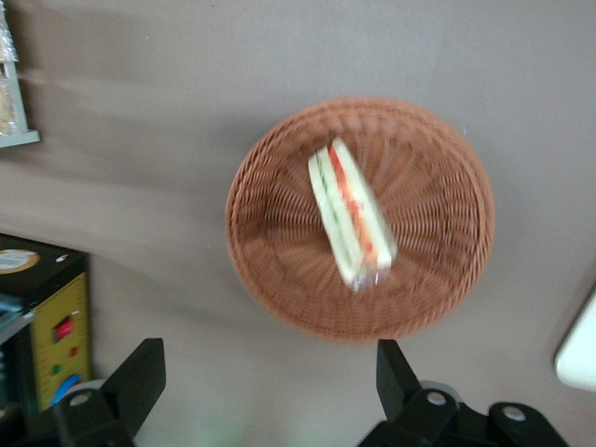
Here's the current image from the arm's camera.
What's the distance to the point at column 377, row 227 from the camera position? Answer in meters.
0.341 m
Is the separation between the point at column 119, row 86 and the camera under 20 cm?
no
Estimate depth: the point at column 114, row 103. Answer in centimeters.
42.5 cm
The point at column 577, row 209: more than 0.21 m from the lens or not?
yes
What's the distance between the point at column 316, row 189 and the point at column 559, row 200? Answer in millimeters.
286 mm
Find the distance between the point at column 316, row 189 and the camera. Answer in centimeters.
38.4 cm
